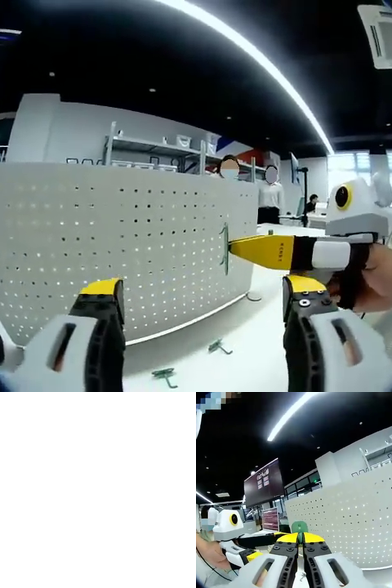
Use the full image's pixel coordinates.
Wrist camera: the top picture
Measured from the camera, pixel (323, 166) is 461.6 cm away.
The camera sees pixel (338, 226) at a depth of 14.0 cm.
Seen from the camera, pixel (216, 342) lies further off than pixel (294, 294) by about 19.3 cm.
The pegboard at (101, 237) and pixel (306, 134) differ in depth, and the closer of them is the pegboard at (101, 237).
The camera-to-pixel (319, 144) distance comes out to 406.7 cm.
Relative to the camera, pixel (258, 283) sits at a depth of 57.2 cm.
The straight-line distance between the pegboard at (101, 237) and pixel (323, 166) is 631.4 cm.
